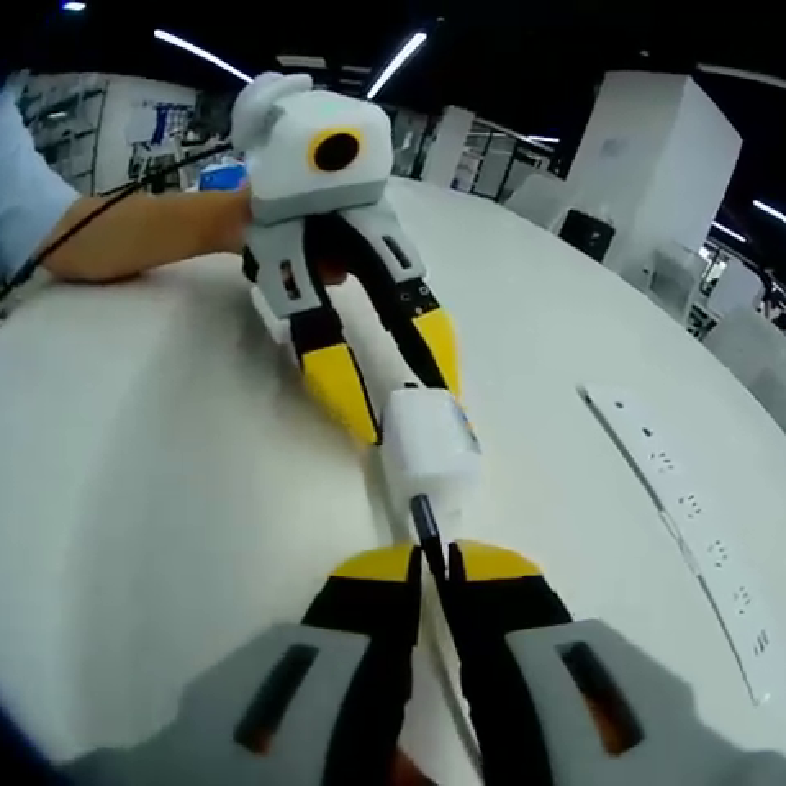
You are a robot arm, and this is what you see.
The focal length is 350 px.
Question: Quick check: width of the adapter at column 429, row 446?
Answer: 4.1 centimetres.

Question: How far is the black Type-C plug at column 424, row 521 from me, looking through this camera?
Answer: 12.8 centimetres.

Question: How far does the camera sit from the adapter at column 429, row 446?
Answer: 13.7 centimetres.

